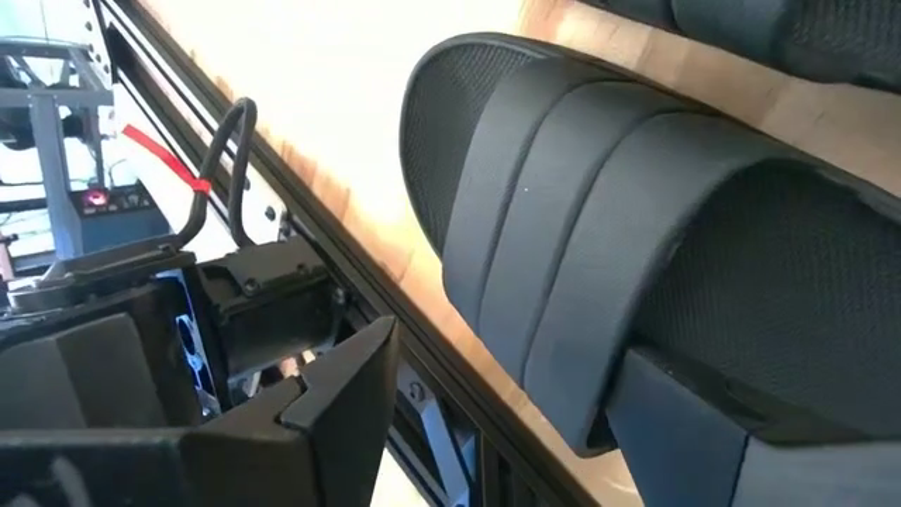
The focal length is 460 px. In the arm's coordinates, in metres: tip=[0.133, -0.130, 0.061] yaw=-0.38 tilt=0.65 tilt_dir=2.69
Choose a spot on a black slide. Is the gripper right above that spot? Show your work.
Black slide: pixel (652, 230)
Where the gripper would land: (509, 328)
Error right in the picture ≈ 0.032 m
Error up in the picture ≈ 0.031 m
Picture right, in the arm's axes = (cos(yaw), sin(yaw)) = (cos(-0.38), sin(-0.38)) = (0.929, -0.371)
Picture up, in the arm's axes = (-sin(yaw), cos(yaw)) = (0.371, 0.929)
Move = error right × picture right + error up × picture up = 0.032 × (0.929, -0.371) + 0.031 × (0.371, 0.929) = (0.041, 0.017) m
Target = tip + move = (0.133, -0.130) + (0.041, 0.017) = (0.174, -0.113) m
Distance to move = √(0.041² + 0.017²) = 0.044 m
Lined up (within 0.02 m)? 0.044 ≥ 0.02, so no
